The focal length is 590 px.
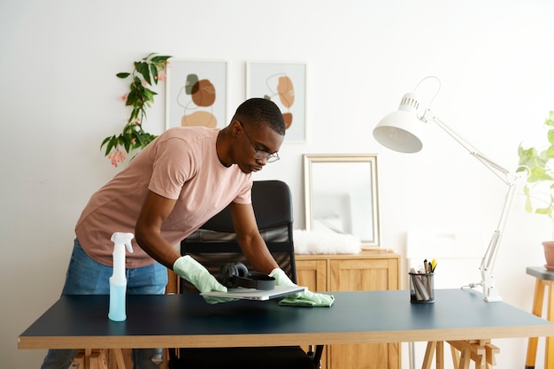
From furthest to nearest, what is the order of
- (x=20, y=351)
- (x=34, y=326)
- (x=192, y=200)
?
(x=20, y=351)
(x=192, y=200)
(x=34, y=326)

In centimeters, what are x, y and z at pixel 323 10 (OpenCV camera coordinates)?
(27, -101, 344)

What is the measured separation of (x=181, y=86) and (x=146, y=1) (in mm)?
519

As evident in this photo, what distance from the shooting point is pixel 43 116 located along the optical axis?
10.8 feet

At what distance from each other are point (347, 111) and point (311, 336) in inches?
82.9

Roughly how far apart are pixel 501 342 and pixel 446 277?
540 mm

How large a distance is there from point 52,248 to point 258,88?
145 cm

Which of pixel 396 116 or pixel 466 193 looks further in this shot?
pixel 466 193

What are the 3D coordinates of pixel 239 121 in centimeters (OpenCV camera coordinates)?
(-12, -20, 191)

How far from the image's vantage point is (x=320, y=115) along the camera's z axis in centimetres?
343

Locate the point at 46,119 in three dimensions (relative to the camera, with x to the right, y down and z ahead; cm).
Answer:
(-127, -36, 329)

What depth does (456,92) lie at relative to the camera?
3508 millimetres

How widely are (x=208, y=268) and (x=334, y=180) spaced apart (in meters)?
1.21

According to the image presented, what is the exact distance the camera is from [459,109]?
3.51m

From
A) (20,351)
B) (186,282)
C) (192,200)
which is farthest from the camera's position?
(20,351)

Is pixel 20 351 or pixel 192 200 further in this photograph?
pixel 20 351

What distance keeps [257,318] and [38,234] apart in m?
2.02

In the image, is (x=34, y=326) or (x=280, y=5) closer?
(x=34, y=326)

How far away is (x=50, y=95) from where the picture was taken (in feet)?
10.8

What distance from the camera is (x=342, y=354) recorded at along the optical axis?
9.89ft

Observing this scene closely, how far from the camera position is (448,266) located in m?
3.43

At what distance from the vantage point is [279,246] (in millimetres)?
2424

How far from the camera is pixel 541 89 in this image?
3547 mm
